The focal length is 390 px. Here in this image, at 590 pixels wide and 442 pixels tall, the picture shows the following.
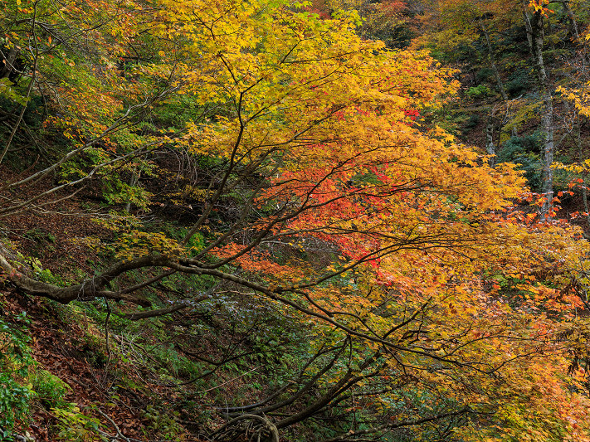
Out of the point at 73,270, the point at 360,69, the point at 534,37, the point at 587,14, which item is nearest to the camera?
the point at 360,69

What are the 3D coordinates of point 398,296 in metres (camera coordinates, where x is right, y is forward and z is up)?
(2.23, 8.36, -1.62)

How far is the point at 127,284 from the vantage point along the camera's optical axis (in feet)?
34.9

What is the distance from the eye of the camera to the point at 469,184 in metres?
4.92

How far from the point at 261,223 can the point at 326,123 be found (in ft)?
13.6

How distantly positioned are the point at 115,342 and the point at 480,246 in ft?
20.8

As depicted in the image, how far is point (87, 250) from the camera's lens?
1041 centimetres

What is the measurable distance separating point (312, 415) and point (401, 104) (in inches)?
253

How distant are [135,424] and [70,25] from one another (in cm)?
698

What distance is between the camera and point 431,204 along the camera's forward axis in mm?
7184

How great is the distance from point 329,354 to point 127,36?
851 centimetres

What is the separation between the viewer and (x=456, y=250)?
5301mm

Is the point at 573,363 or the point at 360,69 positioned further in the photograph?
the point at 573,363

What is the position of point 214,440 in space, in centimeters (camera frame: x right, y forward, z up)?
(-139, 666, -379)

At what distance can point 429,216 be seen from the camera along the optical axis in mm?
7098

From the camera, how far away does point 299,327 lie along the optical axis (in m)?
10.3

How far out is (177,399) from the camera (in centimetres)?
728

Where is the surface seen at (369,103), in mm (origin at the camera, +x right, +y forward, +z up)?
(950, 4944, 1499)

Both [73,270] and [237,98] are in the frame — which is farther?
[73,270]

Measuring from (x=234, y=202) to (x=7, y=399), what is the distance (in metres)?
10.9

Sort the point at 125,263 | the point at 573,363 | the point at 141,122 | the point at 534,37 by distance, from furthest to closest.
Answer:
the point at 534,37, the point at 141,122, the point at 573,363, the point at 125,263

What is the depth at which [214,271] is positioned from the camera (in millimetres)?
5068

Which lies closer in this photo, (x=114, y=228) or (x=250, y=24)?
(x=250, y=24)
